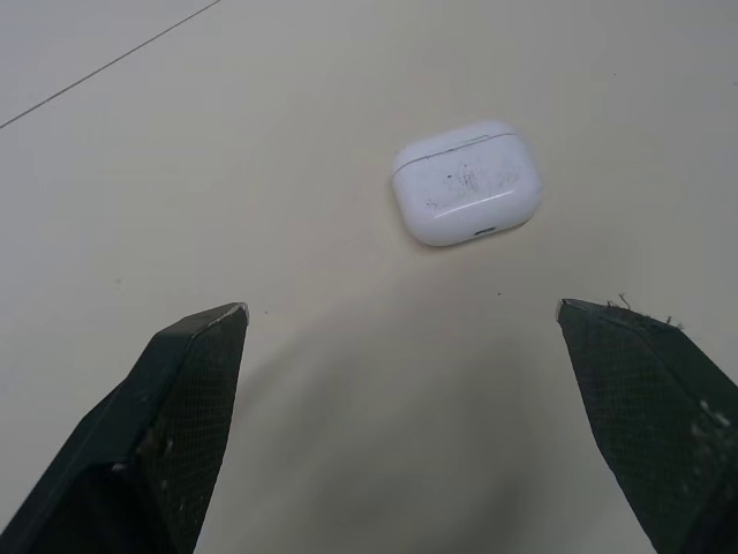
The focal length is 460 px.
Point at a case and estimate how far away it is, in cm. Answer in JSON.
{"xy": [467, 185], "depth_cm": 14.9}
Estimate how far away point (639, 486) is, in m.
0.072
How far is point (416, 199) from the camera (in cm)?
15.1
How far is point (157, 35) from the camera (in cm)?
23.5
